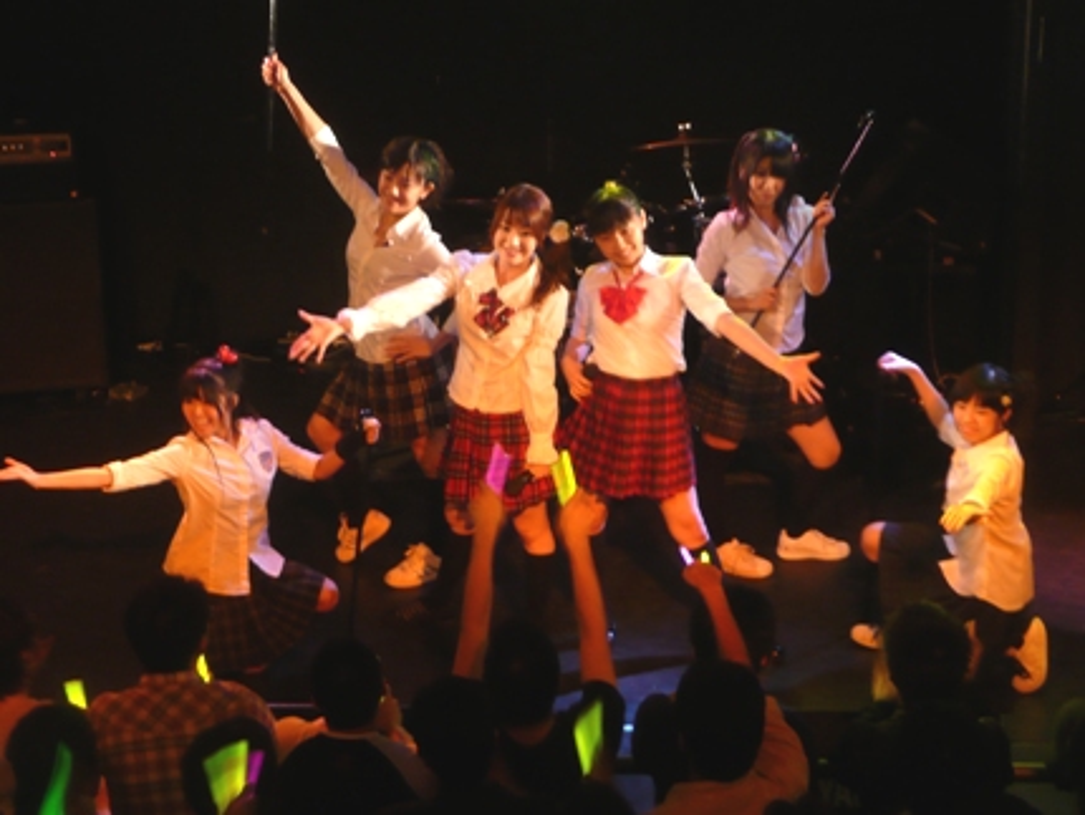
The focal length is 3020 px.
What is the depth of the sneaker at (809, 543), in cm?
1020.8
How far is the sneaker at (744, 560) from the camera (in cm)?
1005.5
